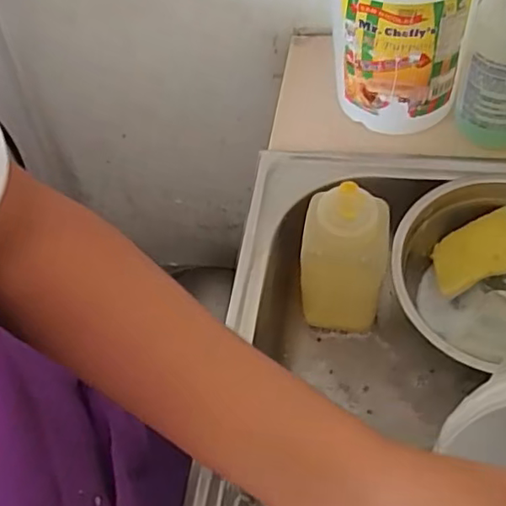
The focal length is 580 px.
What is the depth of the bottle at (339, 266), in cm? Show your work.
Edge pixels: (352, 181), (336, 332)
True span ≈ 14.5 cm
Span in pixels = √((352 - 336)² + (332 - 181)²) = 152 px
Distance from the camera = focal length × true span / span in pixels = 580 × 14.5 / 152 = 55.3 cm
